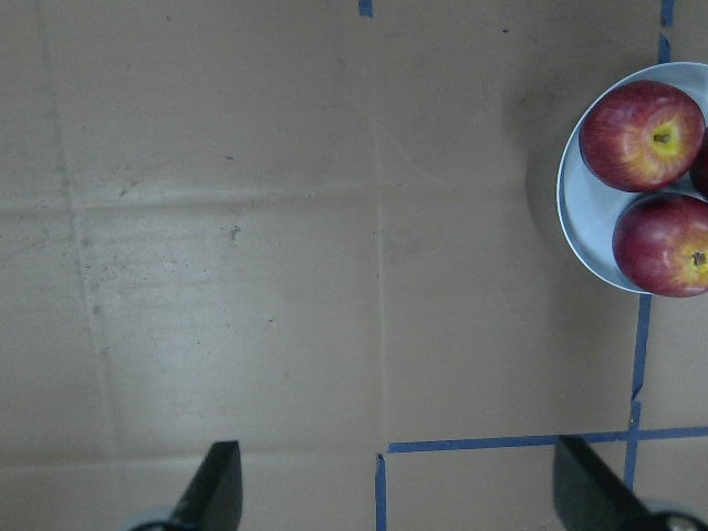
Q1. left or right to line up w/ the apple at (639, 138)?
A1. Right, I think.

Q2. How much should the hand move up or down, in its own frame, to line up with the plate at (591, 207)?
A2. The TCP, moving up or down in the tool frame to center on the plate at (591, 207), needs to go 7.9 centimeters up.

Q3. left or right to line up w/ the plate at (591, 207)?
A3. Right, I think.

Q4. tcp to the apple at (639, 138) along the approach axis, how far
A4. About 20.3 centimeters, forward only.

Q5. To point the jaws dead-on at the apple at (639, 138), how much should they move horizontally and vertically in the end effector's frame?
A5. It's 17.9 centimeters right and 12.5 centimeters up in the gripper's frame.

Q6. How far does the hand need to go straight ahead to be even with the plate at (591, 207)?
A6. That'd be 27.1 centimeters.

